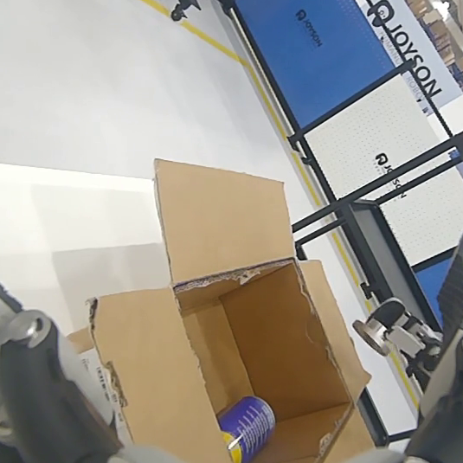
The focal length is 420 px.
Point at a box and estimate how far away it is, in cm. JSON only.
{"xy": [247, 318], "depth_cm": 67.4}
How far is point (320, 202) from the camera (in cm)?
342.3
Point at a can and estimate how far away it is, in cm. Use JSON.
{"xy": [247, 425], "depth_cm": 51.5}
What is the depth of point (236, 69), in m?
3.361
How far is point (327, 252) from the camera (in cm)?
312.6
